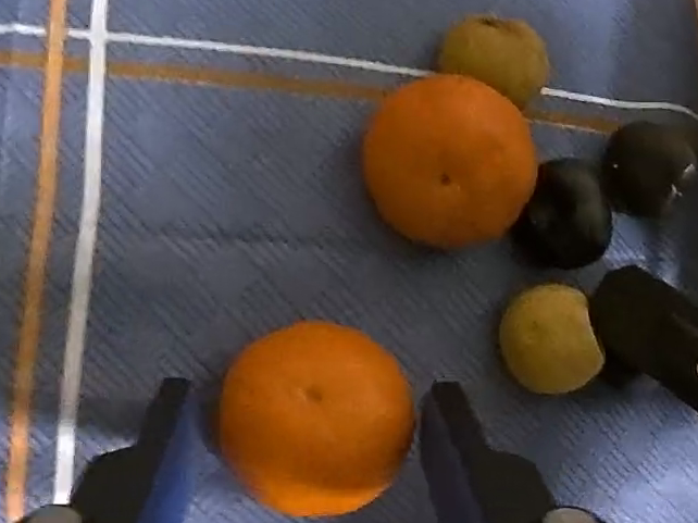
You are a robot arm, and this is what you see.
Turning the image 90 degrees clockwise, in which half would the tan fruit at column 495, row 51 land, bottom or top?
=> bottom
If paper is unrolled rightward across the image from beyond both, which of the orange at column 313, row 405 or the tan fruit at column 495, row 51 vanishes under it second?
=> the tan fruit
